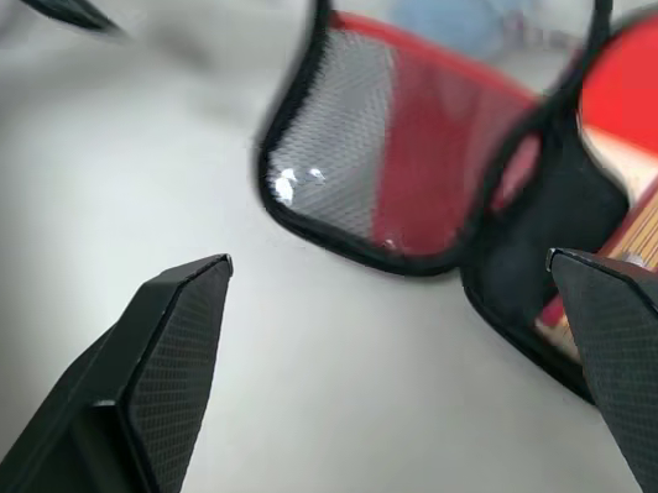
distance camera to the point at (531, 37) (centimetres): 32
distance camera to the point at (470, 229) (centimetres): 25
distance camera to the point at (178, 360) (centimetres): 8
